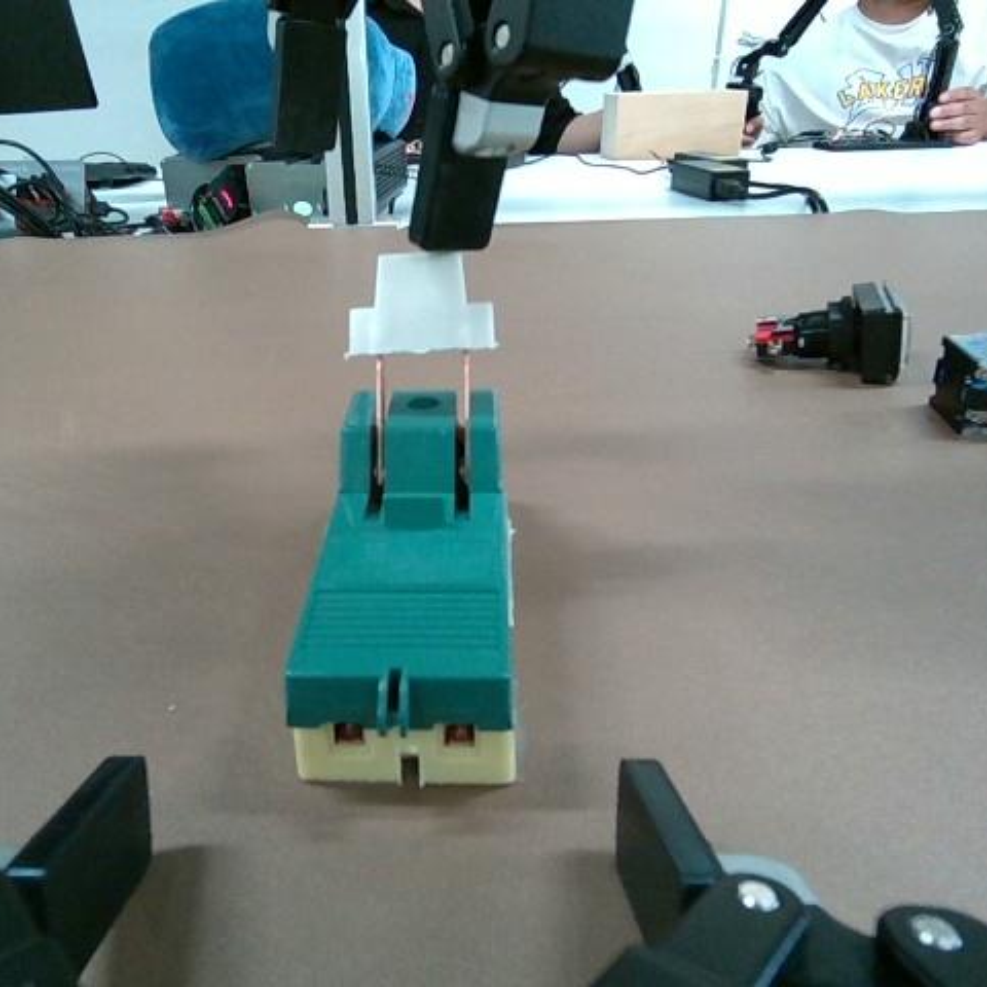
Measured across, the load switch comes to 43 mm.
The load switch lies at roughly 167 mm from the camera.
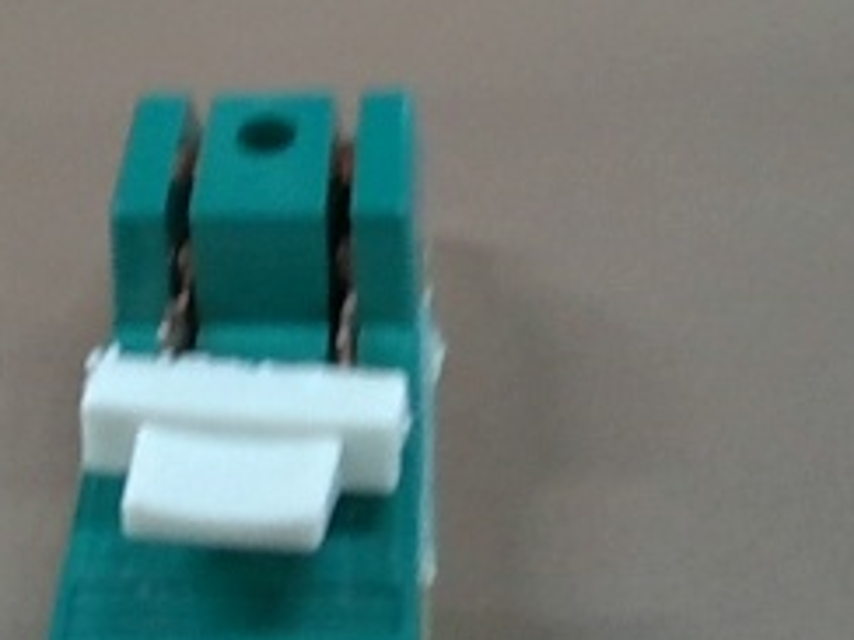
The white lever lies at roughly 156 mm from the camera.
